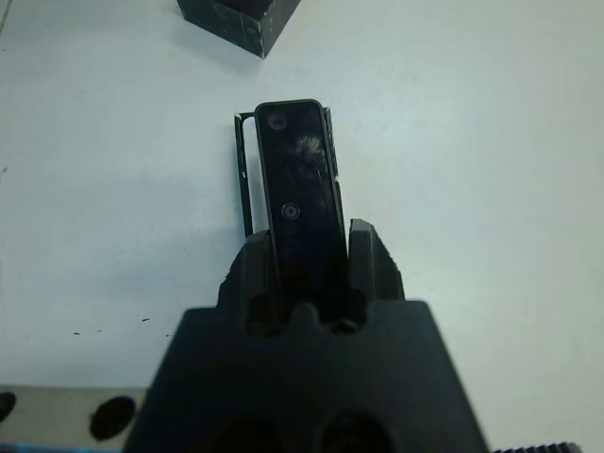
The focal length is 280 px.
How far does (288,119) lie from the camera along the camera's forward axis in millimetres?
112

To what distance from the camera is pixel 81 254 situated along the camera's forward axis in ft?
0.495

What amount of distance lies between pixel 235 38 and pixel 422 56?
113 mm

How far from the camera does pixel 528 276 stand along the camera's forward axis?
165 millimetres

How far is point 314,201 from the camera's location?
111mm

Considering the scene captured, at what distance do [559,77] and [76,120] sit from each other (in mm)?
299

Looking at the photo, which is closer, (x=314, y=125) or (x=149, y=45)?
(x=314, y=125)

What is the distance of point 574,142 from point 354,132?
0.468 ft

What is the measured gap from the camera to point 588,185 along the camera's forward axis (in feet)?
0.567

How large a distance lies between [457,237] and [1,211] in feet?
0.850

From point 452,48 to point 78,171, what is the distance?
0.769ft

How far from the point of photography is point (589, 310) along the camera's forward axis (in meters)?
0.166

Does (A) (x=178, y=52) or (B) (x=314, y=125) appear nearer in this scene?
(B) (x=314, y=125)

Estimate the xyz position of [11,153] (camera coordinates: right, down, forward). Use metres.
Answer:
(-0.170, -0.050, 0.153)

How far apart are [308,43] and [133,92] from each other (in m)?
0.106

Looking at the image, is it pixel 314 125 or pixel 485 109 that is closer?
pixel 314 125

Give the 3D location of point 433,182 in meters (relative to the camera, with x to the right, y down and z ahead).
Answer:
(0.072, -0.035, 0.167)

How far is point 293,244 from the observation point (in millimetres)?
109

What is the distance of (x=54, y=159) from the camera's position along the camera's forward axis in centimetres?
15.4

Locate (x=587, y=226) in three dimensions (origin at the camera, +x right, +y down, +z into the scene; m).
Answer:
(0.171, -0.009, 0.170)

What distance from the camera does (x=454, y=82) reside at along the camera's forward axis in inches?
6.81
